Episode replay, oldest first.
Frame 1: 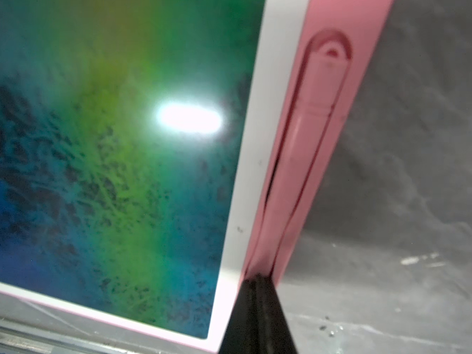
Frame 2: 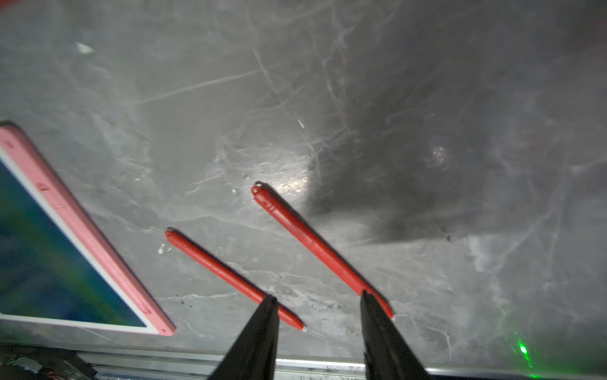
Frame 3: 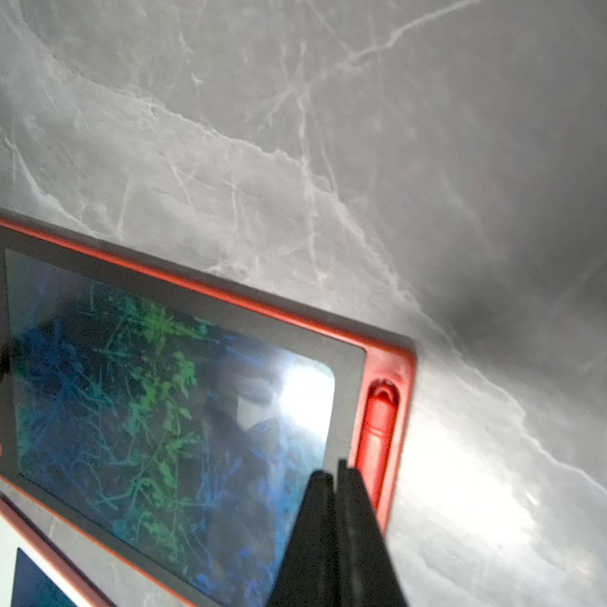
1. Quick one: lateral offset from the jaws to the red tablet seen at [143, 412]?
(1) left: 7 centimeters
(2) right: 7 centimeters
(1)
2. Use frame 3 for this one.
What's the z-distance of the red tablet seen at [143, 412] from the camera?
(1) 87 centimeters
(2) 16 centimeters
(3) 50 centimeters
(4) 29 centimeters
(2)
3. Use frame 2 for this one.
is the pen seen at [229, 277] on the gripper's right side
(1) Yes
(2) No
(2)
